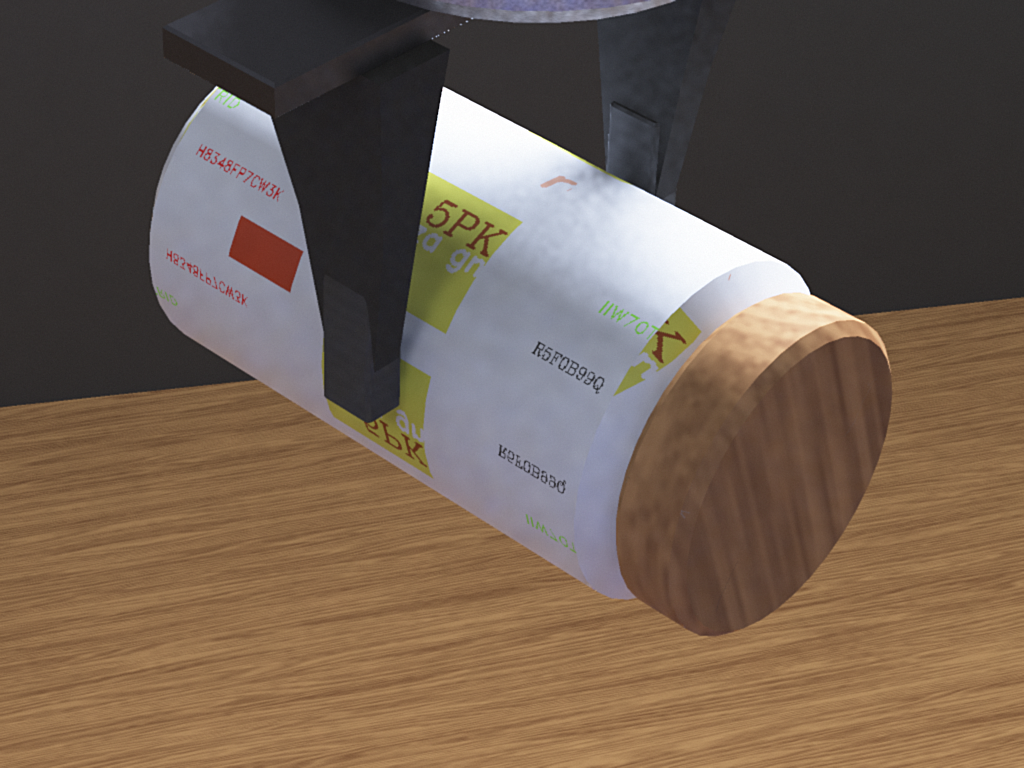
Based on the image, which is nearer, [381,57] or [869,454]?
[381,57]

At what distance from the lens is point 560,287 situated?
44.7cm

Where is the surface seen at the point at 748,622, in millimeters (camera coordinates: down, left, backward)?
(40, -40, -463)

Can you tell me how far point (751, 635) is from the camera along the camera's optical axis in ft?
8.216

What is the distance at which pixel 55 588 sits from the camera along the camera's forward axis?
2609 mm

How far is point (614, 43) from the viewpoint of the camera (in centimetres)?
48.5

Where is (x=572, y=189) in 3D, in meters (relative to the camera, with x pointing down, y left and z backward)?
(-0.033, -0.010, -0.464)

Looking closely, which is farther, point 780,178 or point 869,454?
point 780,178

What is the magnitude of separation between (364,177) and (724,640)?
2102 millimetres

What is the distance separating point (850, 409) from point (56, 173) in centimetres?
247.1

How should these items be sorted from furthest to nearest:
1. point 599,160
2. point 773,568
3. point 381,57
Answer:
point 599,160
point 773,568
point 381,57

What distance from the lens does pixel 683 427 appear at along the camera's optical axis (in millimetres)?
432

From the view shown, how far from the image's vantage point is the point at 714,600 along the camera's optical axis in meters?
0.450

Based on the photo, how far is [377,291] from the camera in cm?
44.0

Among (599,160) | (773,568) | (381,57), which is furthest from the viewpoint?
(599,160)

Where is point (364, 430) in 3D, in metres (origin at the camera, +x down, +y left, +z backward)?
(0.008, 0.026, -0.478)

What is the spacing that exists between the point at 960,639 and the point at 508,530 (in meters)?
2.076

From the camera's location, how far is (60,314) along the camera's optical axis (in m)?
2.928

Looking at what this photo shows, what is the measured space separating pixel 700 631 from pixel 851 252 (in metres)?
2.663

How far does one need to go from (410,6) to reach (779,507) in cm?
10.6

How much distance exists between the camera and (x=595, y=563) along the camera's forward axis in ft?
1.484
